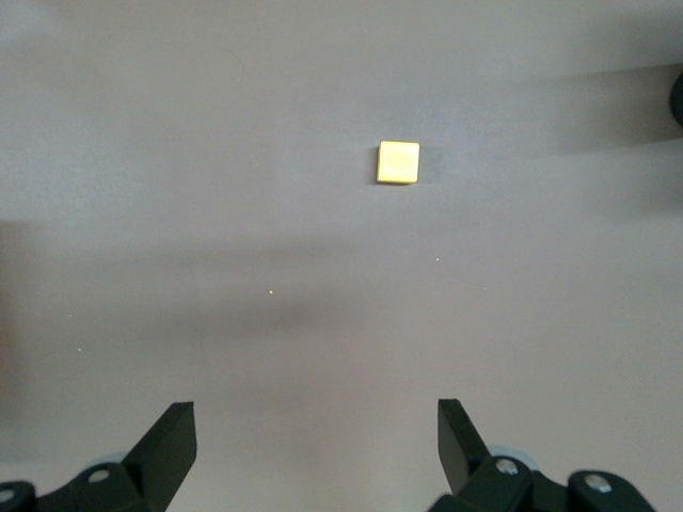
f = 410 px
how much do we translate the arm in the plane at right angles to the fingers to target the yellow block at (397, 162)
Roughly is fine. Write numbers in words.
Right: eighty-two millimetres, up: one hundred thirty-eight millimetres.
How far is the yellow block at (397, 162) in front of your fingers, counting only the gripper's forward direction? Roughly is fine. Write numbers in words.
Three hundred seventy-nine millimetres.
